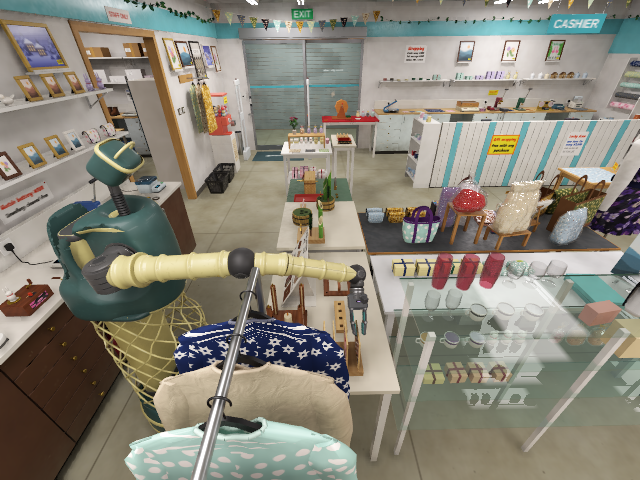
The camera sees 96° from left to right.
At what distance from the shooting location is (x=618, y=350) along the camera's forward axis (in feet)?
4.045

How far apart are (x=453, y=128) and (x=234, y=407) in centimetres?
472.1

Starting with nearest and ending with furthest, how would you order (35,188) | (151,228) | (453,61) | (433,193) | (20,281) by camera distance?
(151,228) → (20,281) → (35,188) → (433,193) → (453,61)

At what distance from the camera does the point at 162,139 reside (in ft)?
14.660

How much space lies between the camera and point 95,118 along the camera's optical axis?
252.2 centimetres

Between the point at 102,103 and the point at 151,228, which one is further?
the point at 102,103

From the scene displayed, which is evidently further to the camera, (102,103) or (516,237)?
(102,103)

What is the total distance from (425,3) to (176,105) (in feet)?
16.119

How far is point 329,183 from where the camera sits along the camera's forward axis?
237.7cm

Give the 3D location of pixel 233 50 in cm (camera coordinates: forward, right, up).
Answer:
(575.8, -172.0, 376.9)

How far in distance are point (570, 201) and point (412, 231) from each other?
1168 mm

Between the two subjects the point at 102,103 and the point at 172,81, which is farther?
the point at 172,81

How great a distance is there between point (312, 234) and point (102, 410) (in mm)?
1788

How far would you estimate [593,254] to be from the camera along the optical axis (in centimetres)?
200.4

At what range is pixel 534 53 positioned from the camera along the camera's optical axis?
19.240 feet

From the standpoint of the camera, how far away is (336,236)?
2120 mm

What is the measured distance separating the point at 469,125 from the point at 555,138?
1.389 meters

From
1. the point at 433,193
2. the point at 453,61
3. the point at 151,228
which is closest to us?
the point at 151,228

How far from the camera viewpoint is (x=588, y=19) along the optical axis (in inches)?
146.07

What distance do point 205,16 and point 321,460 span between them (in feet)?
21.770

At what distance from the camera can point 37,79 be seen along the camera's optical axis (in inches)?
78.77

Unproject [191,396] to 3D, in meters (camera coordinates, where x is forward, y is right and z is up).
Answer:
(0.681, -0.302, -0.368)

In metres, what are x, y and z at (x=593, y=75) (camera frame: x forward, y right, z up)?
(6.095, 5.759, 3.464)
